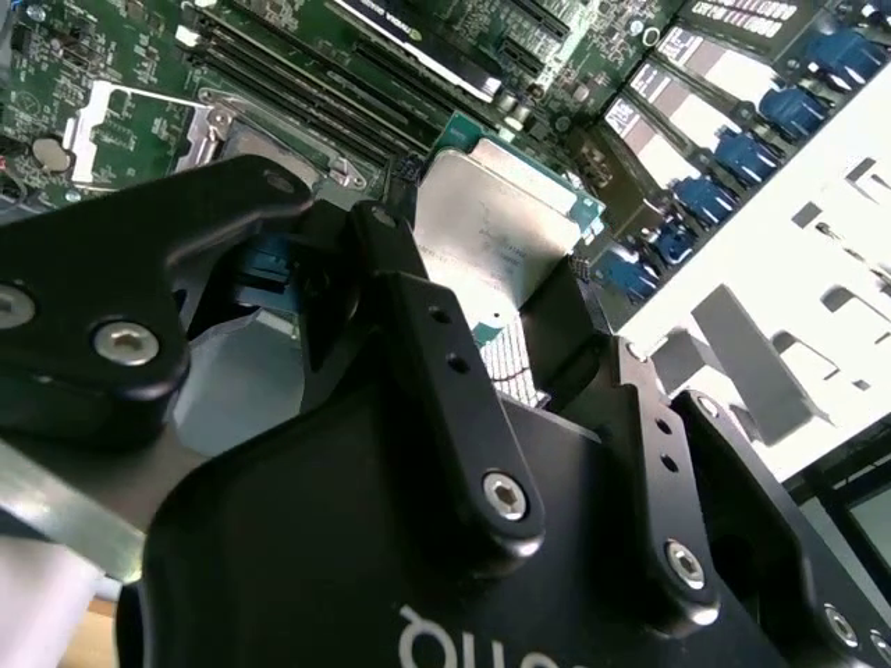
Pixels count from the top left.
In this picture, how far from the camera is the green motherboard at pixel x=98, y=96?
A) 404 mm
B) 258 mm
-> B) 258 mm
